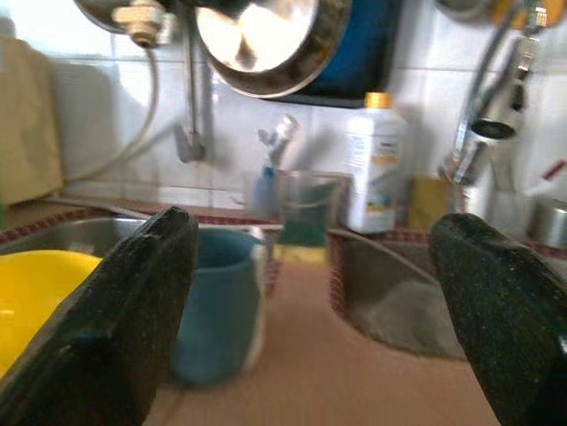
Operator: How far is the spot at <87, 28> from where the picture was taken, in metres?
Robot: Around 0.681 m.
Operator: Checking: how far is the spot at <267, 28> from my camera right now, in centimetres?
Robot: The spot at <267, 28> sits about 56.1 cm away.
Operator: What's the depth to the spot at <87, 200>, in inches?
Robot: It's roughly 28.6 in from the lens.
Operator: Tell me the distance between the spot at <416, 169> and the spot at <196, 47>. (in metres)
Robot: Roughly 0.459 m in a straight line.
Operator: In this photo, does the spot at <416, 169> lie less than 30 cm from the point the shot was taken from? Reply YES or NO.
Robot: NO
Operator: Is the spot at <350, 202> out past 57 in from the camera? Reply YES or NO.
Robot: NO
